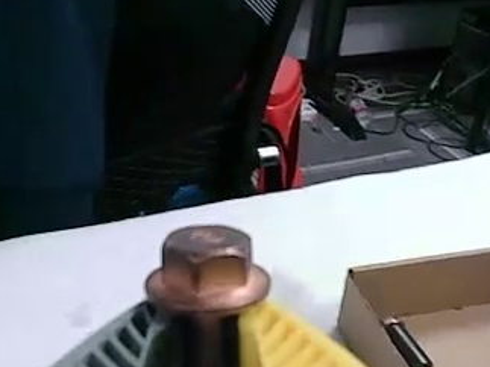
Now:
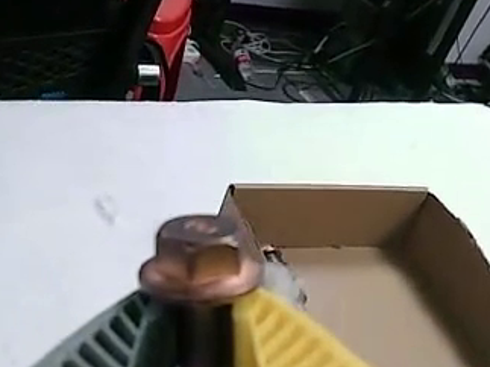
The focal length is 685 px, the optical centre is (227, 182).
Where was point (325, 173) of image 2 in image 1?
[440, 236]
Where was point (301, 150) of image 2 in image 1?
[414, 217]
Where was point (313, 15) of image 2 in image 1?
[423, 52]
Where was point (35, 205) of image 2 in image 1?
hidden
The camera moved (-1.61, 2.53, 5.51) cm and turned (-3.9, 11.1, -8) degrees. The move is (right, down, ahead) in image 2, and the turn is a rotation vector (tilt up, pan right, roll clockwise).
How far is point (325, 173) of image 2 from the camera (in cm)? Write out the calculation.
Same point in image 1: (440, 236)
Lens distortion: small
Without the rotation = (440, 236) rotated by (3.9, -11.1, 8) degrees = (295, 207)
Shift in y = 207 − 173 = 34 px
Pixels from centre = 207 − 182 = 25 px
Depth = (focal length × move down − pixels from centre × move ahead) / shift = (685 × 2.53 − 25 × 5.51) / 34 = (1733.05 − 137.75) / 34 = 1595.3 / 34 = 46.9 cm
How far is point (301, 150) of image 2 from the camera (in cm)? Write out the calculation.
Same point in image 1: (414, 217)
Lens distortion: small
Without the rotation = (414, 217) rotated by (3.9, -11.1, 8) degrees = (274, 186)
Shift in y = 186 − 150 = 36 px
Pixels from centre = 186 − 182 = 4 px
Depth = (focal length × move down − pixels from centre × move ahead) / shift = (685 × 2.53 − 4 × 5.51) / 36 = (1733.05 − 22.04) / 36 = 1711.01 / 36 = 47.5 cm
